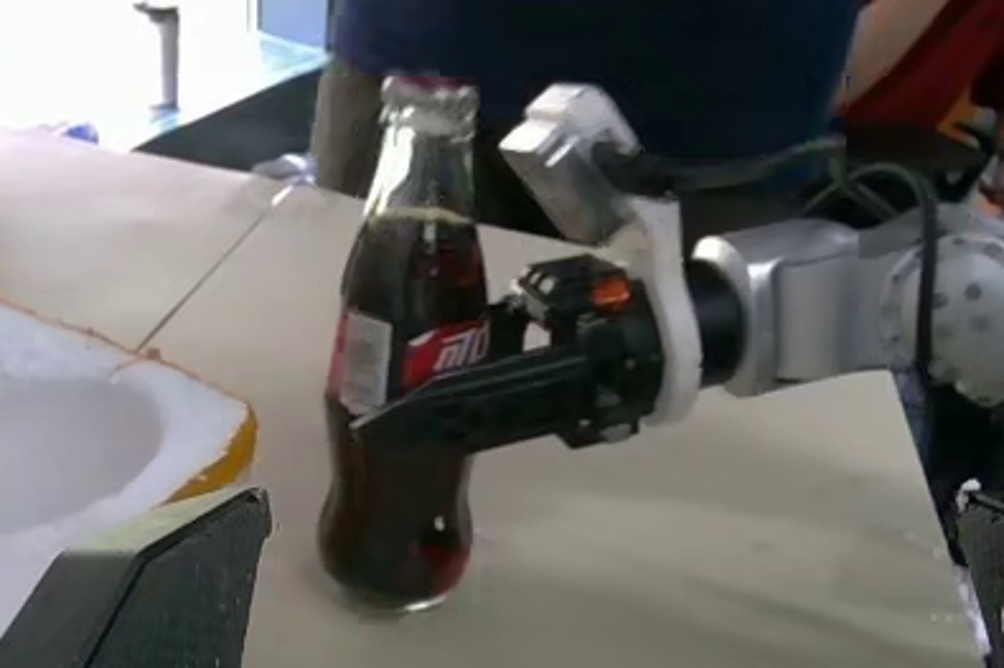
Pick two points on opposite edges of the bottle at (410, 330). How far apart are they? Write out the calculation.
Physical span ≈ 18.5 cm
Edges: (386, 610), (432, 82)
Span in pixels = √((432 − 386)² + (610 − 82)²) = 530 px
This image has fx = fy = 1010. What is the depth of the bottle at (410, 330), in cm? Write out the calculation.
Depth = focal length × physical span ÷ span in pixels = 1010 × 18.5 ÷ 530 = 35.3 cm
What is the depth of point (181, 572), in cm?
8.0
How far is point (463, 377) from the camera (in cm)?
32.2
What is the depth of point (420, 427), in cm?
32.1
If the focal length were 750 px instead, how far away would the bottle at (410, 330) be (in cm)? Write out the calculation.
Depth = focal length × physical span ÷ span in pixels = 750 × 18.5 ÷ 530 = 26.2 cm
